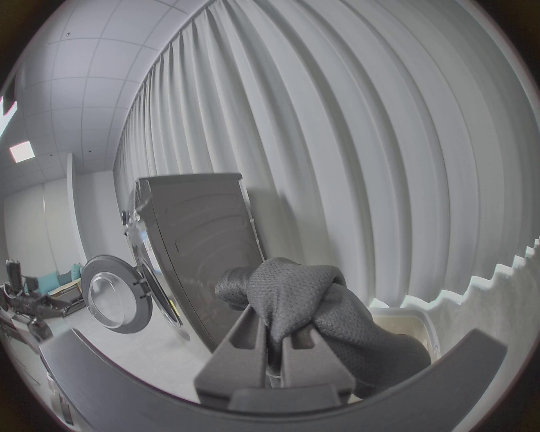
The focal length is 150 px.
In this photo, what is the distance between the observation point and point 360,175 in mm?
549

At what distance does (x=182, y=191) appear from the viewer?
15.28 inches

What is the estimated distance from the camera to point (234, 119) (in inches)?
27.96

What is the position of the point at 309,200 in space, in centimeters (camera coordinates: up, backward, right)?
(7.4, -68.1, 18.7)

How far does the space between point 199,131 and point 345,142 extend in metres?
0.981

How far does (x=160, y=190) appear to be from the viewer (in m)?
0.331

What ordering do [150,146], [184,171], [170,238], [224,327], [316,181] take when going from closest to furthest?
[170,238] → [224,327] → [316,181] → [184,171] → [150,146]

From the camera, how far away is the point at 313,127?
58.8cm

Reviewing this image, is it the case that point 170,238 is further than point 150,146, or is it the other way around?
point 150,146

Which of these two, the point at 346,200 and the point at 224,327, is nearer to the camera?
the point at 224,327

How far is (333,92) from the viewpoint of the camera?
0.490 metres

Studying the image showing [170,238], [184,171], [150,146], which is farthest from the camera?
[150,146]

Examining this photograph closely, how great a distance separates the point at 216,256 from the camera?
0.447 meters

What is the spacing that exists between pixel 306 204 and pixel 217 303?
1.797 feet

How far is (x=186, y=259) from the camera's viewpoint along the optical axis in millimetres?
361

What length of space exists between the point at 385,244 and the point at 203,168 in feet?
3.794

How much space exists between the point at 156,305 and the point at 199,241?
63.8cm

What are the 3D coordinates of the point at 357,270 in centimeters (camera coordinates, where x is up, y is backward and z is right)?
(-26.3, -61.0, 41.5)

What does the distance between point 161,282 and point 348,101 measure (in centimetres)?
93.9

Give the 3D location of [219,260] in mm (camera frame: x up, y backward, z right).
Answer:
(-150, -455, -167)

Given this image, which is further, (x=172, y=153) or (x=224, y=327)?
(x=172, y=153)

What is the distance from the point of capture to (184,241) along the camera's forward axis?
0.369 meters

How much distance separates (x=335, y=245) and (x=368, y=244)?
16.6 centimetres
